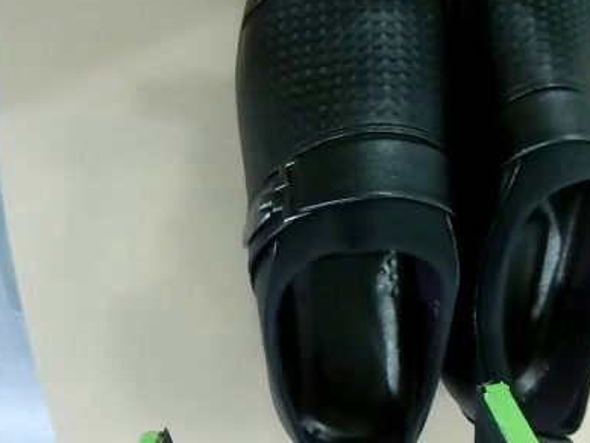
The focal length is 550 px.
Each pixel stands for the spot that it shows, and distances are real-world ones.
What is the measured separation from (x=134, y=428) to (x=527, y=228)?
24.1cm

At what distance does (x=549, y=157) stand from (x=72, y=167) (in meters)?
0.218

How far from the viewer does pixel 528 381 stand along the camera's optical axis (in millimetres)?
217

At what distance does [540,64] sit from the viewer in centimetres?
18.9

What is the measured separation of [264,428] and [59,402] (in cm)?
12.4

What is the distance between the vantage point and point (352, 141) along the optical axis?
0.185 metres

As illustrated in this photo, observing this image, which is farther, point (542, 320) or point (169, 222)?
point (169, 222)

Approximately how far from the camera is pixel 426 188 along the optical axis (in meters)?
0.178

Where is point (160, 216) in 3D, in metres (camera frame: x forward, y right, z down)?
(0.268, -0.067, -0.003)

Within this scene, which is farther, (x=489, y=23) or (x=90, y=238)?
(x=90, y=238)

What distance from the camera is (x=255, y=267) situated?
0.204 metres

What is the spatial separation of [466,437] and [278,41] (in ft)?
0.804

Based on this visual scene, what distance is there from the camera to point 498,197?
0.186 meters

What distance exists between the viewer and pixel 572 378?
20.5 centimetres

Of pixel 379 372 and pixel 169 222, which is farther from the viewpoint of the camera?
pixel 169 222

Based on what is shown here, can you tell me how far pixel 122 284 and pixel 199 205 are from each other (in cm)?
6.0

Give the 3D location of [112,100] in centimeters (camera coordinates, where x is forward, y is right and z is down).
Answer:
(25.4, -8.9, -6.0)

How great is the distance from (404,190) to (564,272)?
0.289ft

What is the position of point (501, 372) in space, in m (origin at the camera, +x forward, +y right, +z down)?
(0.194, 0.079, 0.057)

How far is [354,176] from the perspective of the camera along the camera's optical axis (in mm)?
179

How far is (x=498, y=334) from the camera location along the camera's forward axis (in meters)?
0.192
